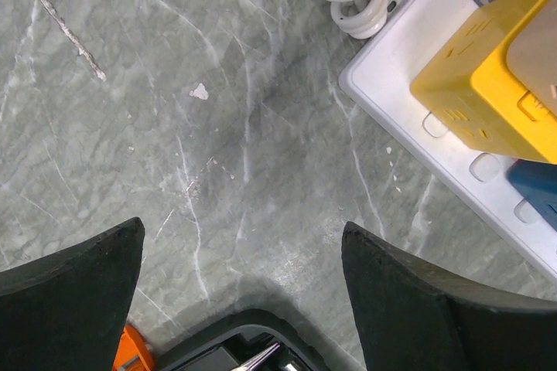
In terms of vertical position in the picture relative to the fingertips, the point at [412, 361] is further down.
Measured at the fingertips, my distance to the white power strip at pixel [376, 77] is 12.0 centimetres.
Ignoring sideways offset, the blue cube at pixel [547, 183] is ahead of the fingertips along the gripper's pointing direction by 3.3 centimetres.
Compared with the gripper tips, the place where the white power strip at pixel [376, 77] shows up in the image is higher.
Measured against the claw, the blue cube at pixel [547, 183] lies right.
